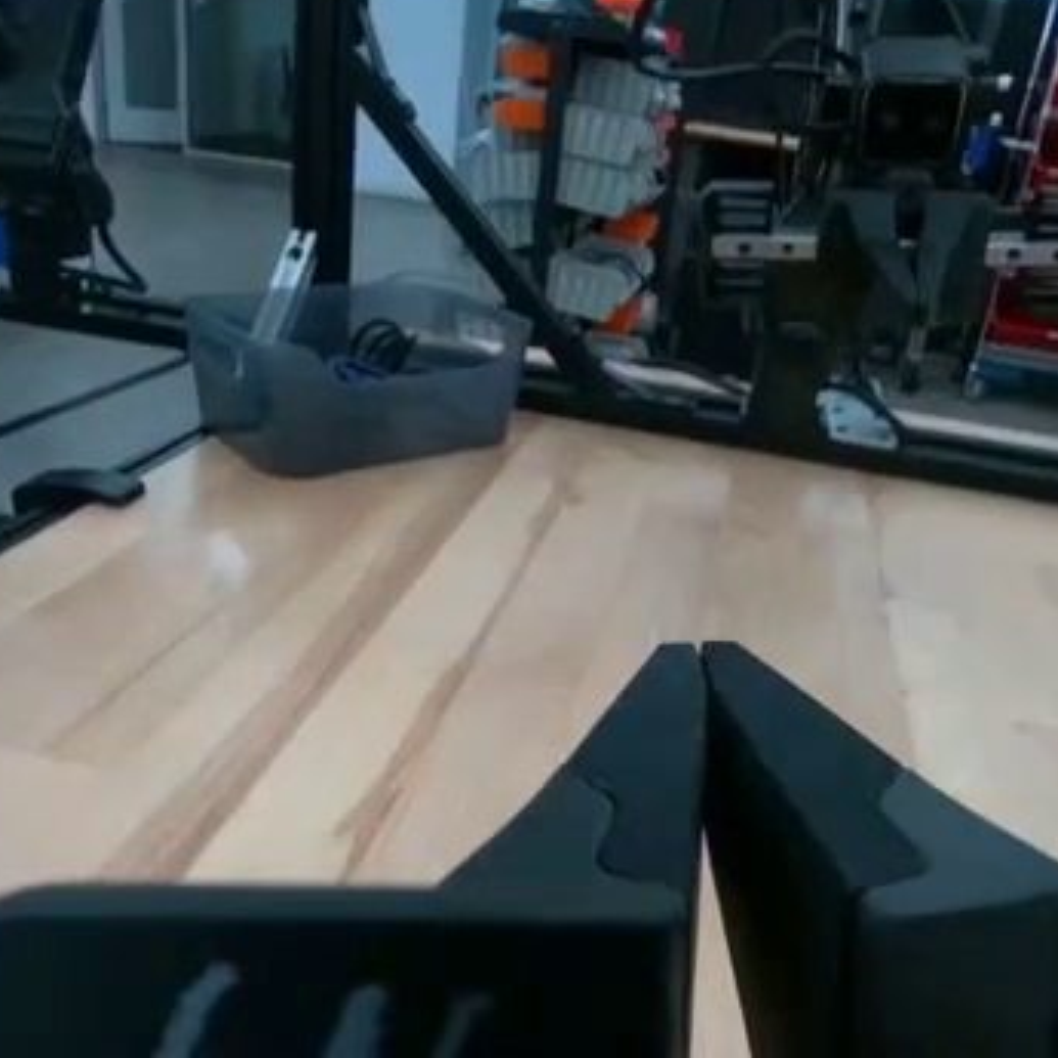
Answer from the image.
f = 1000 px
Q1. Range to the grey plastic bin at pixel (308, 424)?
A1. 565 mm

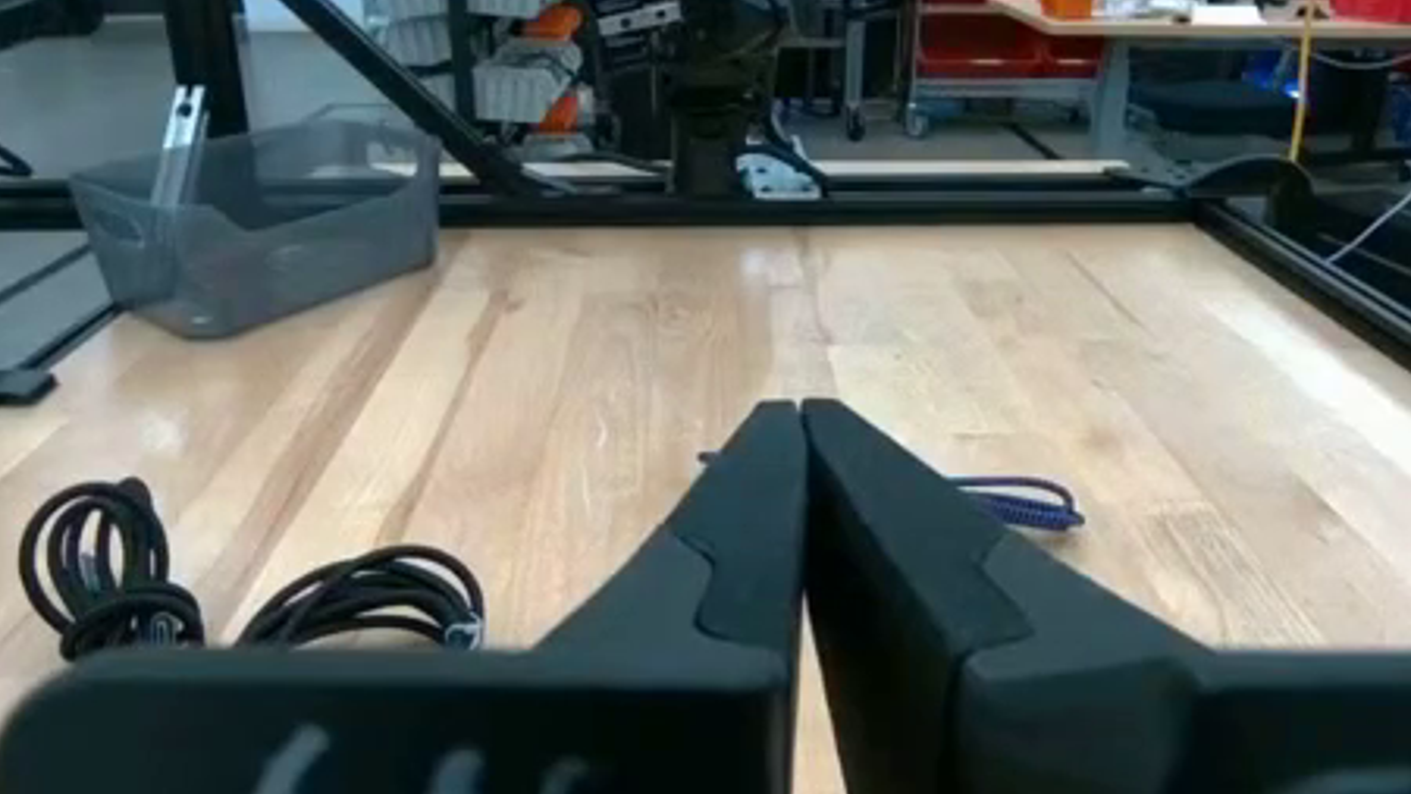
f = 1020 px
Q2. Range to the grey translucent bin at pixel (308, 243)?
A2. 592 mm

